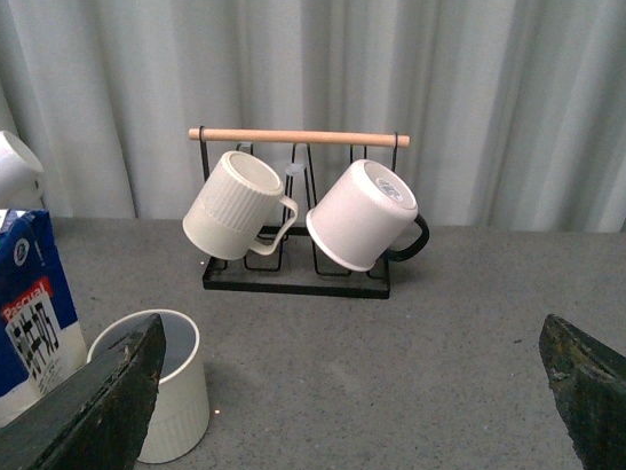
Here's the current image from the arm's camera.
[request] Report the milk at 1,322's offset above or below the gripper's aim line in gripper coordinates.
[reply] Go 10.8 cm down.
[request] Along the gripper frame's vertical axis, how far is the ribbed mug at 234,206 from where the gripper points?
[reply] Shift 15.1 cm down.
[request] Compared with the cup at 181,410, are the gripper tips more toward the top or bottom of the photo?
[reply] The gripper tips are nearer the top of the photo than the cup at 181,410.
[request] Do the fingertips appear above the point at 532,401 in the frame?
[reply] Yes.
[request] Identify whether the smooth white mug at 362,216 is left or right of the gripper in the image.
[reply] Right!
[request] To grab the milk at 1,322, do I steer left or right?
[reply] Left, as far as I can tell.
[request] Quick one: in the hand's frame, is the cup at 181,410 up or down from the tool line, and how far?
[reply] Go 22.2 cm down.
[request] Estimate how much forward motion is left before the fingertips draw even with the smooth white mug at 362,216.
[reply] 31.9 cm forward.
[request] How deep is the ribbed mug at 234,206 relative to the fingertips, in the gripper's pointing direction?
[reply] That'd be 33.8 cm.
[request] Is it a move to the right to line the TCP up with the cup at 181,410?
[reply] no
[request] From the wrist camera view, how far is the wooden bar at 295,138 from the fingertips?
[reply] About 43.1 cm from the wooden bar at 295,138.
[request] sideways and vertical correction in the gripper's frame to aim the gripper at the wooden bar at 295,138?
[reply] You'd move 2.2 cm left and 10.5 cm down.
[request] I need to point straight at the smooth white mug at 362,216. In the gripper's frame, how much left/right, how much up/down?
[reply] Shift 4.6 cm right and 15.0 cm down.
